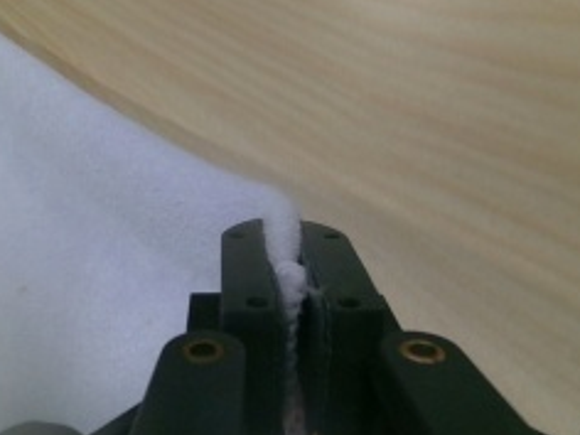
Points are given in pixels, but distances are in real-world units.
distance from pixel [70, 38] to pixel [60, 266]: 120 millimetres
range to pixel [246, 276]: 87 millimetres
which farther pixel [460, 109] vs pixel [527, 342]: Pixel [460, 109]
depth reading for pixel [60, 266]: 161 millimetres
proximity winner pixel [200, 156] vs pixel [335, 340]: Pixel [335, 340]
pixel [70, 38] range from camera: 229 millimetres
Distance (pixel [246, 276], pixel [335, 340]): 18 millimetres
